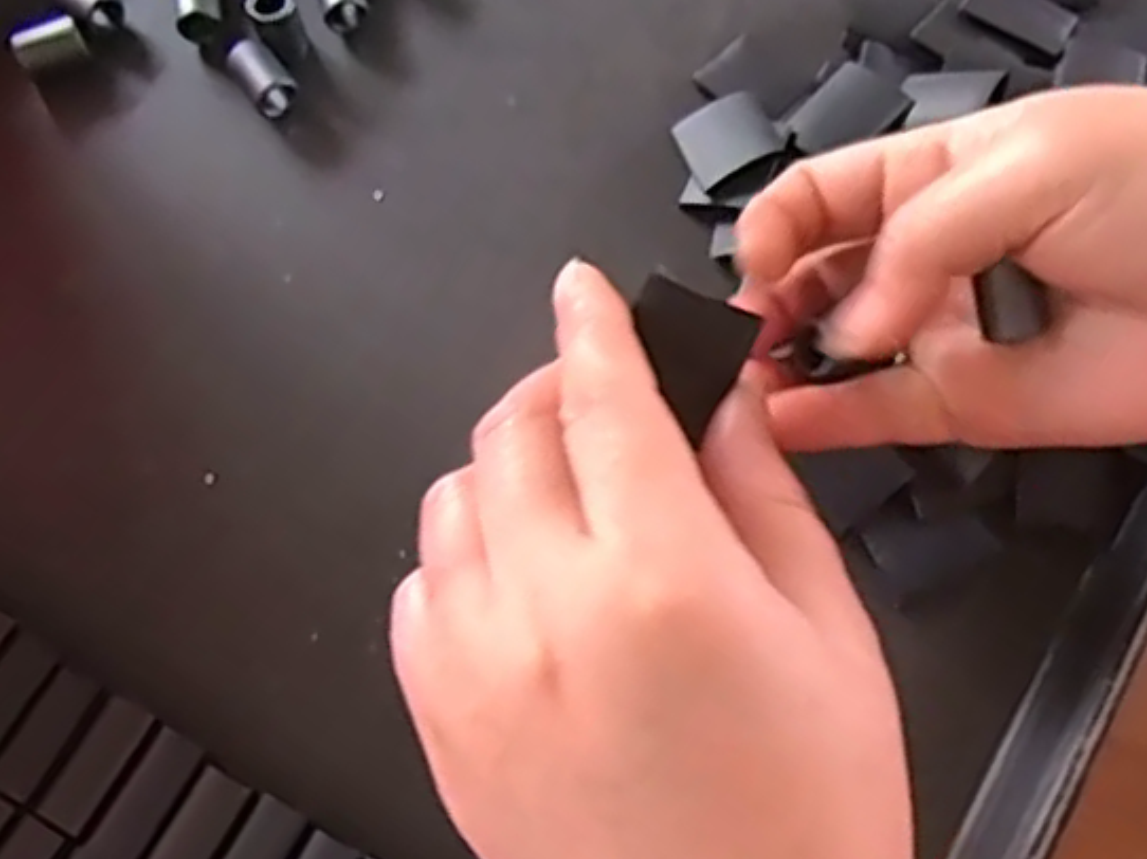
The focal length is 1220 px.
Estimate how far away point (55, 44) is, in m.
0.36
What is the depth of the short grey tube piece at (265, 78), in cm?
36.7
